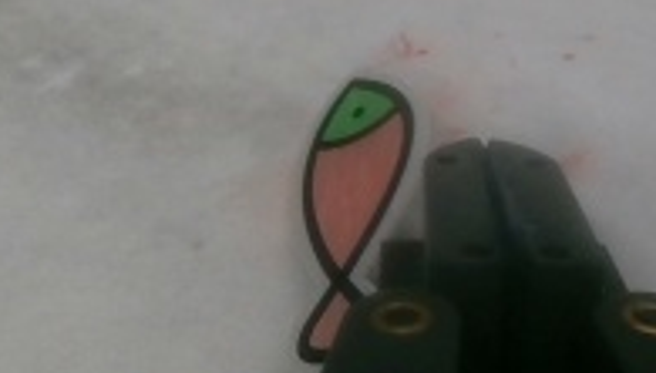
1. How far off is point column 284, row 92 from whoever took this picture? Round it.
14 centimeters.
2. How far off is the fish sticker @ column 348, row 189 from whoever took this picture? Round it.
12 centimeters.
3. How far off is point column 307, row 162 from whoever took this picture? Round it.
13 centimeters.
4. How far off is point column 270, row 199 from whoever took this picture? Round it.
12 centimeters.
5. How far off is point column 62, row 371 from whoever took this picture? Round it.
11 centimeters.
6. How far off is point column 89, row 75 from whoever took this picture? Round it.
14 centimeters.
